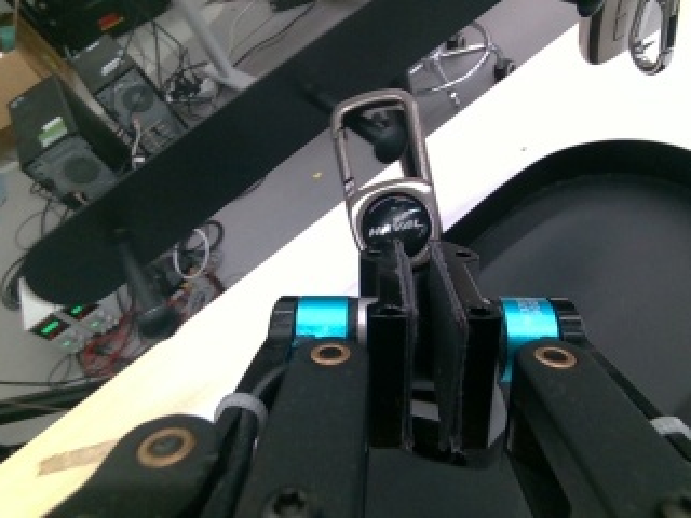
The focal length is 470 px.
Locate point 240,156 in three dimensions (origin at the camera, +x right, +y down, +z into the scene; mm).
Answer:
(-29, -29, 134)

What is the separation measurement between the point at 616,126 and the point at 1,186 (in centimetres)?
223.4

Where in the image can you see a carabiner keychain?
(394,178)

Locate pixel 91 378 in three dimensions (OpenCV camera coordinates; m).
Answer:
(-0.640, 0.303, 1.213)

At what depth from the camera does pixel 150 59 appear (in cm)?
201.8

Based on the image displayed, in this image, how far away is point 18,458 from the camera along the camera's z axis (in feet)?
1.184

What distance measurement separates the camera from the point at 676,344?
230 mm

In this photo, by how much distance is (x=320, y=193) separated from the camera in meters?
1.296

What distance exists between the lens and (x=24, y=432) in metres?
1.167

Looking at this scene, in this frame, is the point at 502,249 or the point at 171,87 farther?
the point at 171,87

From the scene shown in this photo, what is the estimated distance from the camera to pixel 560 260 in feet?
0.901

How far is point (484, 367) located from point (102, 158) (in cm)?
138.3

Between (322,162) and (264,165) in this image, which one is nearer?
(264,165)

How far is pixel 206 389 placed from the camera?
0.334 meters

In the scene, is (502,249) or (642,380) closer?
(642,380)

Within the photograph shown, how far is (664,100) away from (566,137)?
0.068 m

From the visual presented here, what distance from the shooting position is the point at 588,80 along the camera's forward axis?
35.6 centimetres

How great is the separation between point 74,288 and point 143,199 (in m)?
0.030
